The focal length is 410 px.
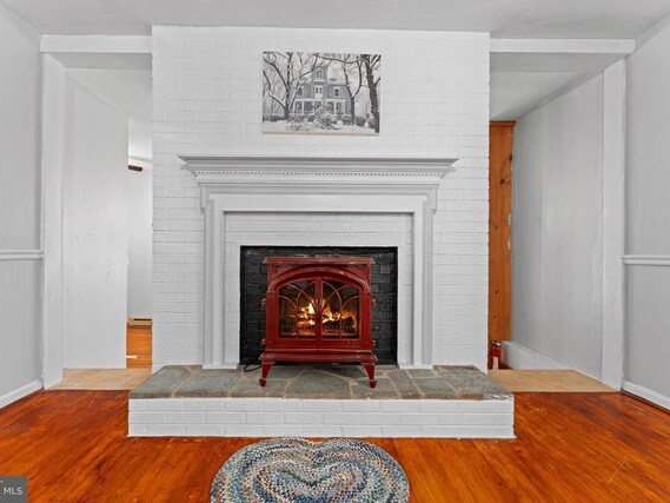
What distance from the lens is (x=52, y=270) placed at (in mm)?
2791

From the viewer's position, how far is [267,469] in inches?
69.7

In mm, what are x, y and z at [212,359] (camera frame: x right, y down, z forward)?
(-788, 696, 2625)

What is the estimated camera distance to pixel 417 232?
2725mm

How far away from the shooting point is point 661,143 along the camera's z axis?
267 cm

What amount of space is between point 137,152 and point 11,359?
13.2 feet

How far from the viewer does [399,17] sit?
261 cm

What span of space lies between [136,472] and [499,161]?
13.4ft

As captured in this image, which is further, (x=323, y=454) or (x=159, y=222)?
(x=159, y=222)

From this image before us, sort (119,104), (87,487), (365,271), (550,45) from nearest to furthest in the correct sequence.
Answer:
(87,487) → (365,271) → (550,45) → (119,104)

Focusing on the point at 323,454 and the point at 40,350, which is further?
the point at 40,350

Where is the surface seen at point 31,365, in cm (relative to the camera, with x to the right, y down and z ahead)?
(-200, 75, 265)

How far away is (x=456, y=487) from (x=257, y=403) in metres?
1.03

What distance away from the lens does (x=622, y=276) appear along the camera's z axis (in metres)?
2.98

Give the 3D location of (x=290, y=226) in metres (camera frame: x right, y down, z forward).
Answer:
(-0.30, -0.17, 2.75)

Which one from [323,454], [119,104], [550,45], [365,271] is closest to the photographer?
[323,454]

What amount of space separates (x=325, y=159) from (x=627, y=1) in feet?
6.47

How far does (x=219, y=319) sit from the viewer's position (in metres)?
2.66

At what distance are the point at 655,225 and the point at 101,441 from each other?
137 inches

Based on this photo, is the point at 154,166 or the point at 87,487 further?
the point at 154,166

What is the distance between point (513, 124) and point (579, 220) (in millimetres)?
1448

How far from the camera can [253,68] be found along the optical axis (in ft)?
8.93

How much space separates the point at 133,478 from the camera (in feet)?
5.62
